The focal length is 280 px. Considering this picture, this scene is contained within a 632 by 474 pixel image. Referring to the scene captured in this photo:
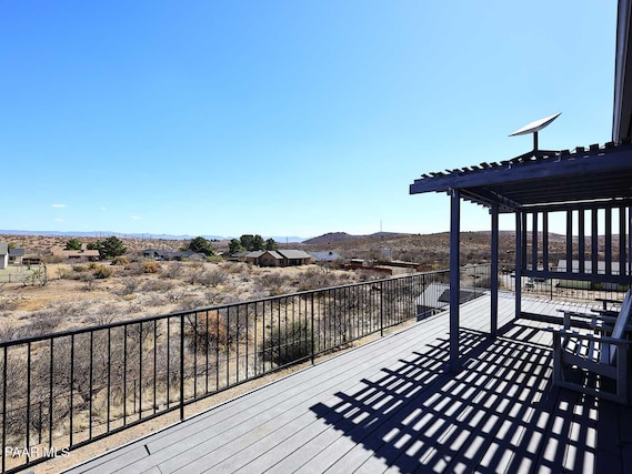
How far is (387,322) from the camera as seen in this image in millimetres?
7868

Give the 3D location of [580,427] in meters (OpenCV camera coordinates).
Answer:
(2.13, 1.54, 2.30)

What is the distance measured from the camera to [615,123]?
14.0 feet

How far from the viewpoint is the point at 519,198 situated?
183 inches

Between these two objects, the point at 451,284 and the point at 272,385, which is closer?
the point at 272,385

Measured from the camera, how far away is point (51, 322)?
8895 mm

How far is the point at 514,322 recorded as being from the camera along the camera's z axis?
5374 millimetres

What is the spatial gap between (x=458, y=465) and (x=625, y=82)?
401cm

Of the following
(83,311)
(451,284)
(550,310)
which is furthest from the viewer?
(83,311)

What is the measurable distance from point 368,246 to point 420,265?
78.2ft

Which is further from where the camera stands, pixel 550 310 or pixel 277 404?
pixel 550 310

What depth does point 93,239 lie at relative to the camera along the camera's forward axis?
2936 inches

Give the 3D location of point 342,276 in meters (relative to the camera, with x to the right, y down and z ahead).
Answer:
(1.85, 2.77, 19.57)

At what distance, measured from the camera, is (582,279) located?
174 inches

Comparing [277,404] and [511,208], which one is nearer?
[277,404]

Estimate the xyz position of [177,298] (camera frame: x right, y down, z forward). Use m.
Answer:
(-6.35, 2.81, 12.97)

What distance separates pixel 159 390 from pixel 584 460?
5.59m

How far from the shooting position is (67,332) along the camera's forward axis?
1.96 m

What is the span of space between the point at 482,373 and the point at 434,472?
195cm

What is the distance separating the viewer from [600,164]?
2493mm

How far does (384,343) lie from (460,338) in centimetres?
133

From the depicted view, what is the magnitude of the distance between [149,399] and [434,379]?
14.6 ft

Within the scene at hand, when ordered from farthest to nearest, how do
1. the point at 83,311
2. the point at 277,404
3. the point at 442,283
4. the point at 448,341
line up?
the point at 83,311
the point at 442,283
the point at 448,341
the point at 277,404
